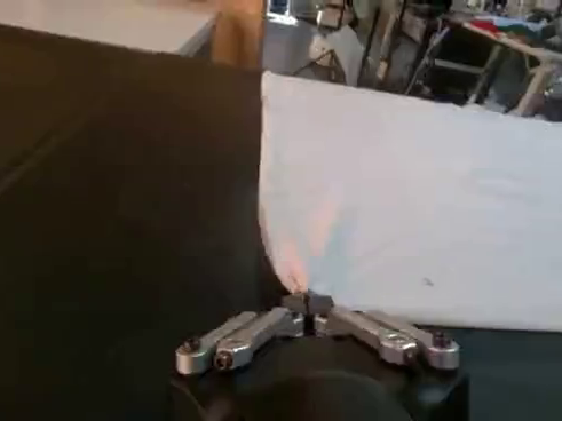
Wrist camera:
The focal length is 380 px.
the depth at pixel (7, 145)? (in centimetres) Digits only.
34.2

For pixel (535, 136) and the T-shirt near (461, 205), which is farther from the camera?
pixel (535, 136)

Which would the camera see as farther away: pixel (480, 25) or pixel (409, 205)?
pixel (480, 25)

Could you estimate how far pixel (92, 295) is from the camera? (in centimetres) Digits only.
22.9

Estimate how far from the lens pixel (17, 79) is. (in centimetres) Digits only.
45.8

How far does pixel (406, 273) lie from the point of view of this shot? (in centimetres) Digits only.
27.1

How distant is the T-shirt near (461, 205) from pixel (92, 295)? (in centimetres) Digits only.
32.7

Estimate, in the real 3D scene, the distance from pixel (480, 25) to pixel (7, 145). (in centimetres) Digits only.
209.7

